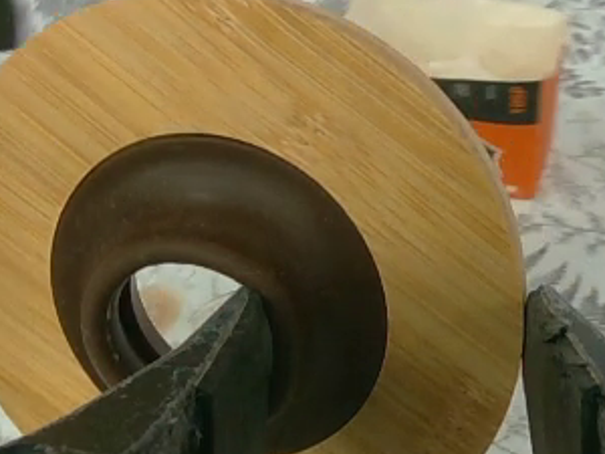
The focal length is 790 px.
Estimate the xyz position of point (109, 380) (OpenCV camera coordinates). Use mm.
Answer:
(-38, 31, 165)

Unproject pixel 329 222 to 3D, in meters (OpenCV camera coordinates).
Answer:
(0.005, -0.001, 0.141)

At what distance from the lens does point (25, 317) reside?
171 millimetres

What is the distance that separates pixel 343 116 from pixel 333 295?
0.106 ft

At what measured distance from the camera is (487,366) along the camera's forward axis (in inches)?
5.70

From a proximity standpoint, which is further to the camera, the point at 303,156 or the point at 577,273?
the point at 577,273

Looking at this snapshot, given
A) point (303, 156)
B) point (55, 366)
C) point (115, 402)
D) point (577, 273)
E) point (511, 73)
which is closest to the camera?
point (115, 402)

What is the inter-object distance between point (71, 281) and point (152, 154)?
3.3cm

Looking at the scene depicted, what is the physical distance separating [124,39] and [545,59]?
35.2 centimetres

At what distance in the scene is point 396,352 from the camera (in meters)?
0.148

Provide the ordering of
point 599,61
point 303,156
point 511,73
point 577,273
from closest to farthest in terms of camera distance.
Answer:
point 303,156 < point 511,73 < point 577,273 < point 599,61

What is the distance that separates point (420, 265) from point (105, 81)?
0.216ft

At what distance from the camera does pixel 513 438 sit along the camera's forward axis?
1.535ft

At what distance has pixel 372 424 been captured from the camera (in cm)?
15.5

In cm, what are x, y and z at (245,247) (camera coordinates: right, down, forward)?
(-1.0, 0.3, 14.2)

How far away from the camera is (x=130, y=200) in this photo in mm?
148

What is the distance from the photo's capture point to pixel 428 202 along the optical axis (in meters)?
0.137

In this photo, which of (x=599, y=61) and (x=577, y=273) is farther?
(x=599, y=61)

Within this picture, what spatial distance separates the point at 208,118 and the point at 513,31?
0.361 m

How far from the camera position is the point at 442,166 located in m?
0.134

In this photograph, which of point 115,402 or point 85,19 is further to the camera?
point 85,19

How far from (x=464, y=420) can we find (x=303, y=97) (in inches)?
2.69

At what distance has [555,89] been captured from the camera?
47.2 centimetres
